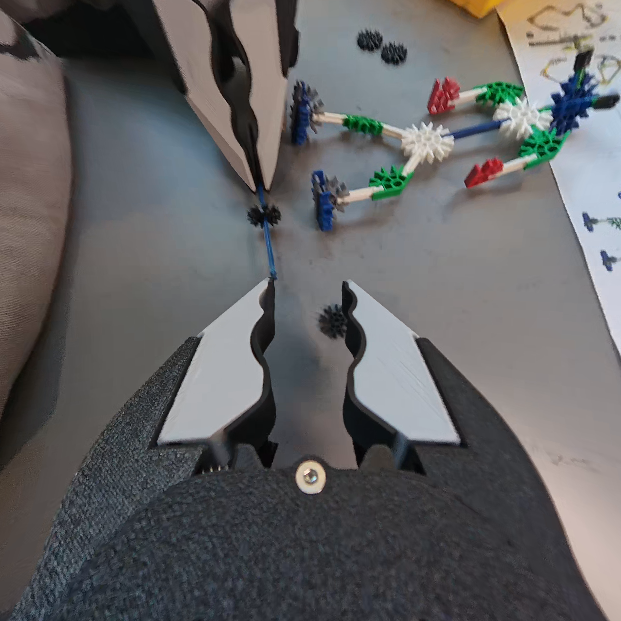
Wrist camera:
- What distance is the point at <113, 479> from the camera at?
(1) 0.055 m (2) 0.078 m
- 1
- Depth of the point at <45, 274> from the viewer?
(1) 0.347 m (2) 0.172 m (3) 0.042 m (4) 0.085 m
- 2
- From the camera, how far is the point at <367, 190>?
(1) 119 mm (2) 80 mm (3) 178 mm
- 3
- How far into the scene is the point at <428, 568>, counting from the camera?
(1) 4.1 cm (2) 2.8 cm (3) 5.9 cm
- 1
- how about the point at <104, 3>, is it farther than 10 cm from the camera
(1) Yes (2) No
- 1
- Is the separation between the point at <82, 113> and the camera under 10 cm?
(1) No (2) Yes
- 1
